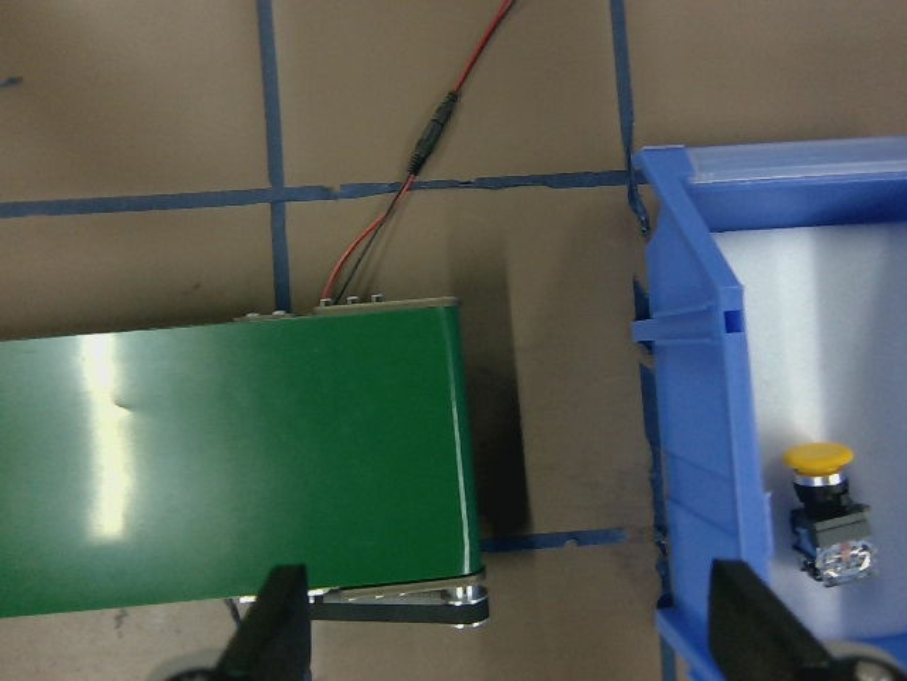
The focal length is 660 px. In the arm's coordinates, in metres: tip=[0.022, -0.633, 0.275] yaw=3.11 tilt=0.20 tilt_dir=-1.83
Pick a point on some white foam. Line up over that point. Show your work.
White foam: pixel (824, 287)
Spot straight below the gripper: (463, 477)
Gap right in the image ~ 0.233 m
Gap up in the image ~ 0.109 m
Image right, in the arm's axes = (cos(yaw), sin(yaw)) = (cos(3.11), sin(3.11)) = (-1.000, 0.032)
Image up, in the arm's axes = (-sin(yaw), cos(yaw)) = (-0.032, -1.000)
Move = gap right * image right + gap up * image up = 0.233 * (-1.000, 0.032) + 0.109 * (-0.032, -1.000) = (-0.236, -0.102) m
Goal = tip + move = (0.022, -0.633) + (-0.236, -0.102) = (-0.214, -0.735) m
Distance to move = sqrt((-0.236)**2 + (-0.102)**2) = 0.257 m
Lined up already (within 0.02 m)? 0.257 >= 0.02, so no
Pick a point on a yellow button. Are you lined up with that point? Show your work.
Yellow button: pixel (814, 460)
Spot straight below the gripper: (463, 477)
Gap right in the image ~ 0.205 m
Gap up in the image ~ 0.003 m
Image right, in the arm's axes = (cos(yaw), sin(yaw)) = (cos(3.11), sin(3.11)) = (-1.000, 0.032)
Image up, in the arm's axes = (-sin(yaw), cos(yaw)) = (-0.032, -1.000)
Move = gap right * image right + gap up * image up = 0.205 * (-1.000, 0.032) + 0.003 * (-0.032, -1.000) = (-0.205, 0.004) m
Goal = tip + move = (0.022, -0.633) + (-0.205, 0.004) = (-0.183, -0.629) m
Distance to move = sqrt((-0.205)**2 + 0.004**2) = 0.205 m
Lined up (within 0.02 m)? 0.205 >= 0.02, so no
